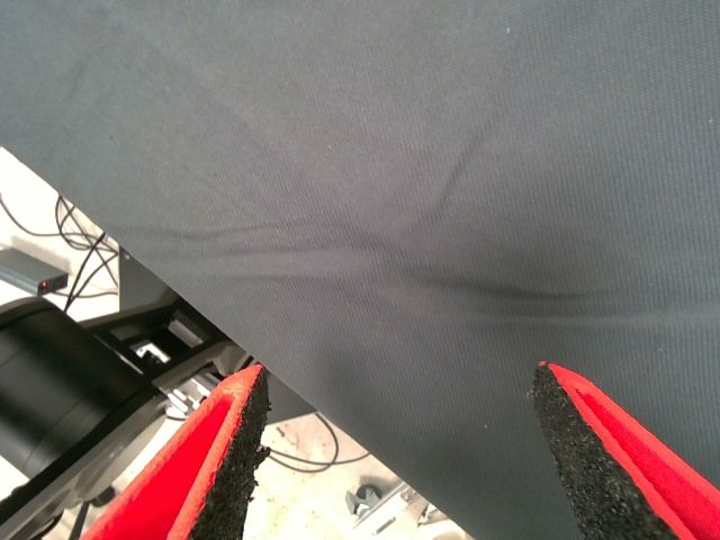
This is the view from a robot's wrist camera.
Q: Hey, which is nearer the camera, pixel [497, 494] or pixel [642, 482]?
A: pixel [642, 482]
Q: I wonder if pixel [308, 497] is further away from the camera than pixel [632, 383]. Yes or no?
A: yes
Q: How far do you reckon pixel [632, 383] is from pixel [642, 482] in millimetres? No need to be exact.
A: 77 millimetres
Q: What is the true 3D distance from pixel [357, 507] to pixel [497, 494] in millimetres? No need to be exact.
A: 1356 millimetres
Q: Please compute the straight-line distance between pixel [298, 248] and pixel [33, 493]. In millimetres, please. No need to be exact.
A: 339 millimetres
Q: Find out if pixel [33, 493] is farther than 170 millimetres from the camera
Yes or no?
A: yes
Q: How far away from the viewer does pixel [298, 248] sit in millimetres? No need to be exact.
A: 143 millimetres
